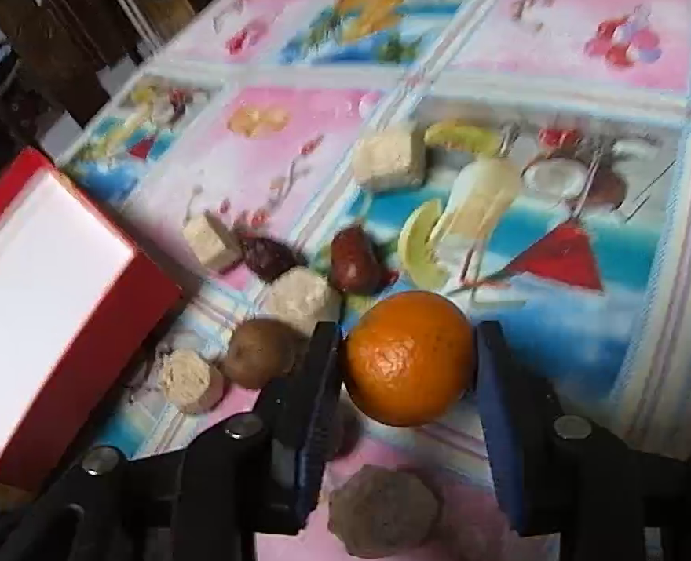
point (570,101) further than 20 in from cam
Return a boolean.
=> false
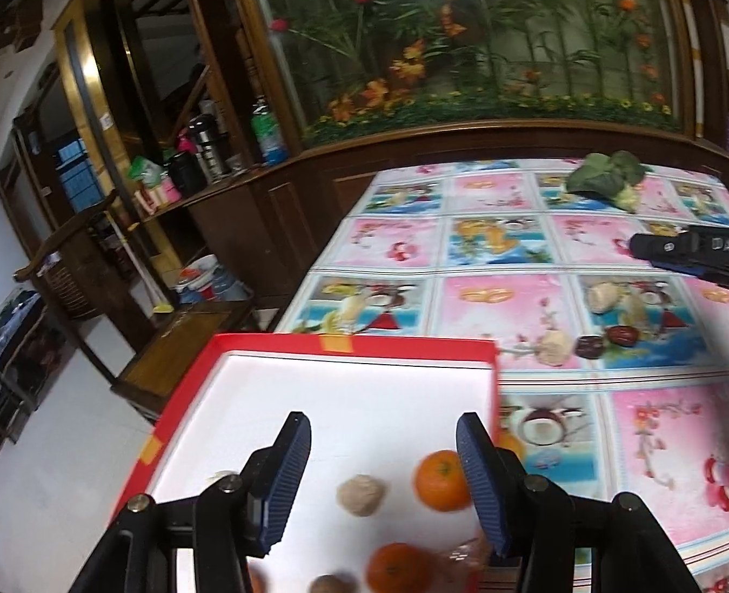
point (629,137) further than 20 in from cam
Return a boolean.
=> true
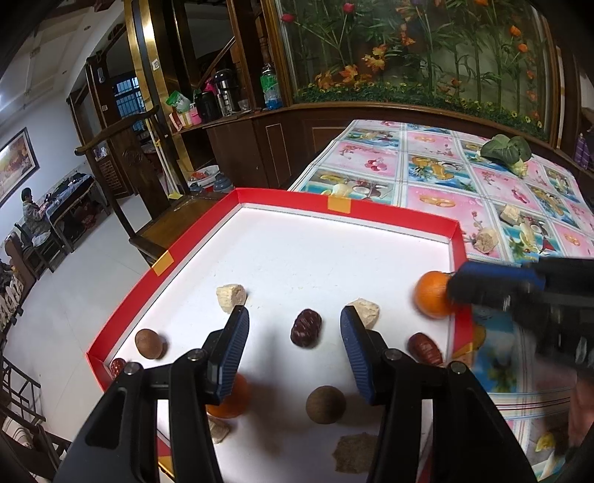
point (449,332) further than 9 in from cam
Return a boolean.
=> false
